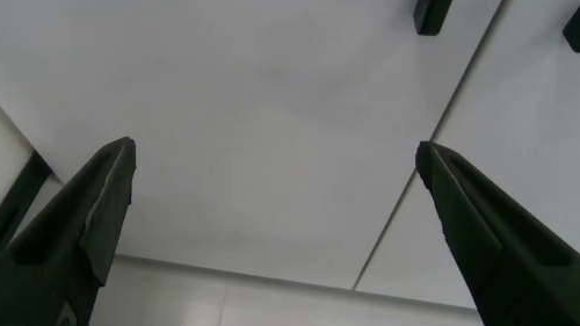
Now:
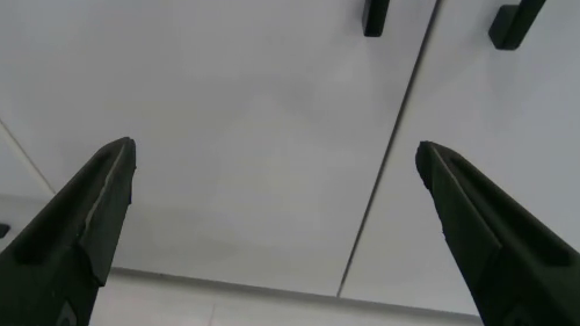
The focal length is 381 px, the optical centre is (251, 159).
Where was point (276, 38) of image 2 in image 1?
[314, 29]
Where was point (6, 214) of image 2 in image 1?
hidden
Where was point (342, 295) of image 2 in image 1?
[358, 288]
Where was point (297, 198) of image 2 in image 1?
[320, 195]
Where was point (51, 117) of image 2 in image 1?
[59, 105]
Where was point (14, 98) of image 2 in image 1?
[19, 83]
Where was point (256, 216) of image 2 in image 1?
[275, 210]
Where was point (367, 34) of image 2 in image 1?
[421, 32]
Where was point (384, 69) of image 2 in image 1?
[433, 66]
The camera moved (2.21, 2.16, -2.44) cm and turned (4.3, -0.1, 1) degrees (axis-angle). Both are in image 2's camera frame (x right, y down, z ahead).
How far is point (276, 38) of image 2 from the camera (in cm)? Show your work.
In image 1: (314, 29)
Lens distortion: small
Corrected for the turn = (314, 29) rotated by (-4.3, 0.1, -1) degrees = (311, 59)
Shift in x = 311 - 276 = 35 px
Pixels from centre = 311 - 251 = 60 px
Depth = (focal length * move right - pixels from centre * move ahead) / shift = (381 * 2.21 - 60 * (-2.44)) / 35 = (842.01 - (-146.4)) / 35 = 988.41 / 35 = 28.2 cm
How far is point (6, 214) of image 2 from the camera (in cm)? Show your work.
In image 1: hidden, so can't triangulate
Depth ~ 59.8 cm
